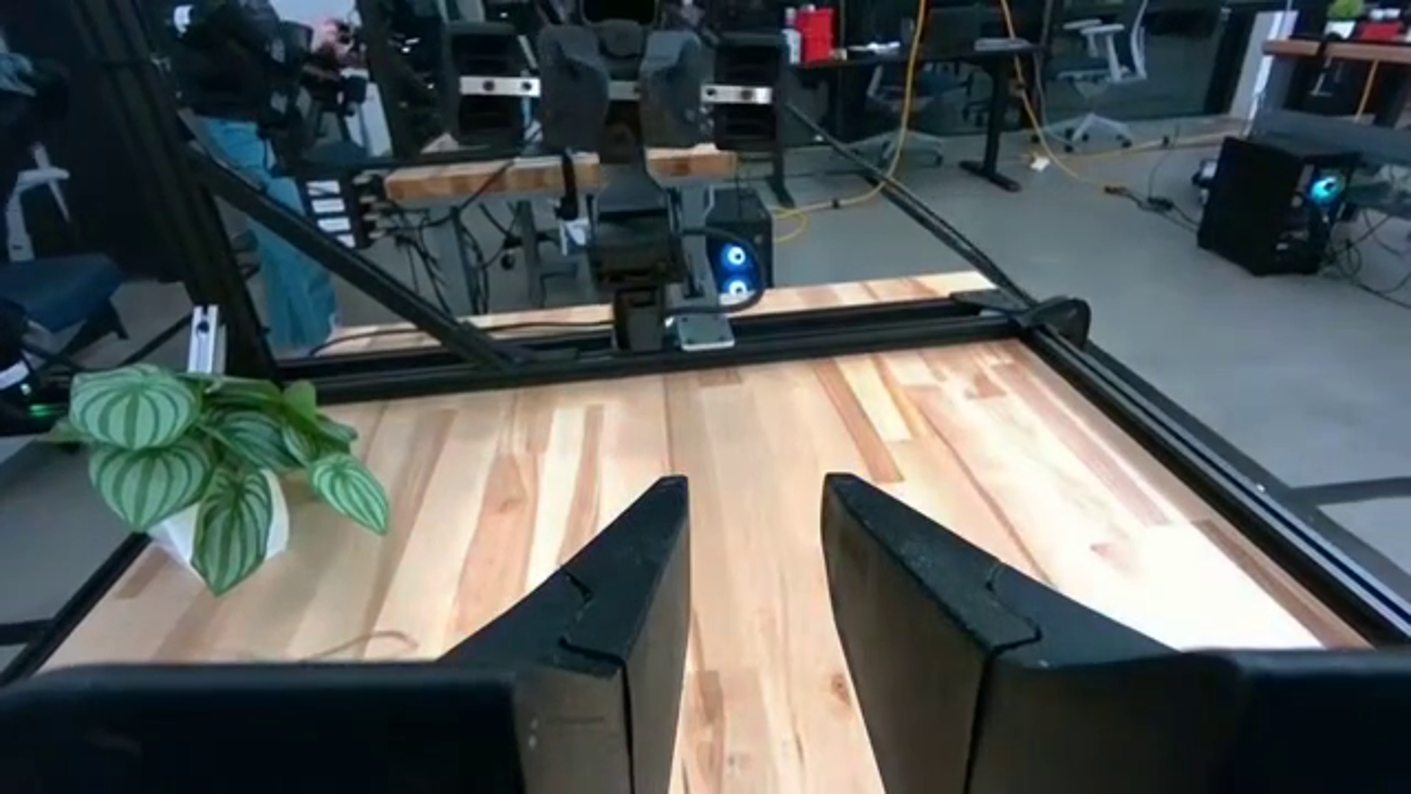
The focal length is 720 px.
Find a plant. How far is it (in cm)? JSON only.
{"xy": [184, 433], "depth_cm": 40.3}
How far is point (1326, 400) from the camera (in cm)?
214.4
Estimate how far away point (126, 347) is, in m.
2.85
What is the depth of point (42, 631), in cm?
42.9
